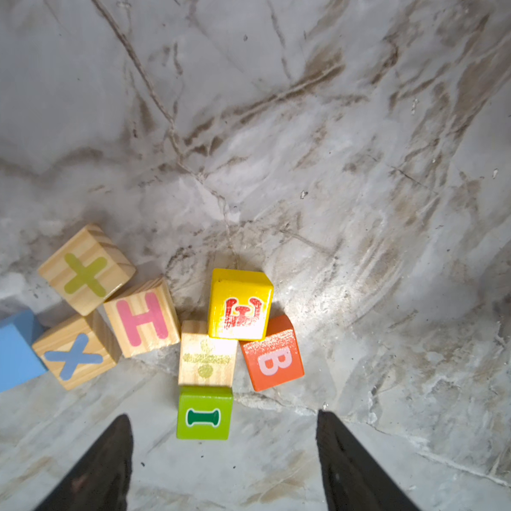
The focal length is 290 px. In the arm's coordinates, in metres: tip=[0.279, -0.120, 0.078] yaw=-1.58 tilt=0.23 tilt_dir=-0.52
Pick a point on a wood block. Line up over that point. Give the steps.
Wood block: at (140, 311)
Spot straight below the gripper: (216, 342)
Offset right in the picture ≈ -0.036 m
Offset up in the picture ≈ 0.019 m
Picture right, in the arm's axes = (cos(yaw), sin(yaw)) = (cos(-1.58), sin(-1.58)) = (-0.009, -1.000)
Picture up, in the arm's axes = (-sin(yaw), cos(yaw)) = (1.000, -0.009)
Move = offset right × picture right + offset up × picture up = -0.036 × (-0.009, -1.000) + 0.019 × (1.000, -0.009) = (0.019, 0.036) m
Goal = tip + move = (0.279, -0.120) + (0.019, 0.036) = (0.298, -0.084) m
Length of the move = √(0.019² + 0.036²) = 0.041 m
Lined up to begin with (within 0.02 m)? 0.041 ≥ 0.02, so no
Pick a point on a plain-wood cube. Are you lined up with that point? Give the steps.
Plain-wood cube: at (78, 348)
Spot straight below the gripper: (216, 342)
Offset right in the picture ≈ -0.067 m
Offset up in the picture ≈ 0.001 m
Picture right, in the arm's axes = (cos(yaw), sin(yaw)) = (cos(-1.58), sin(-1.58)) = (-0.009, -1.000)
Picture up, in the arm's axes = (-sin(yaw), cos(yaw)) = (1.000, -0.009)
Move = offset right × picture right + offset up × picture up = -0.067 × (-0.009, -1.000) + 0.001 × (1.000, -0.009) = (0.002, 0.067) m
Goal = tip + move = (0.279, -0.120) + (0.002, 0.067) = (0.281, -0.053) m
Length of the move = √(0.002² + 0.067²) = 0.067 m
Lined up (within 0.02 m)? 0.067 ≥ 0.02, so no
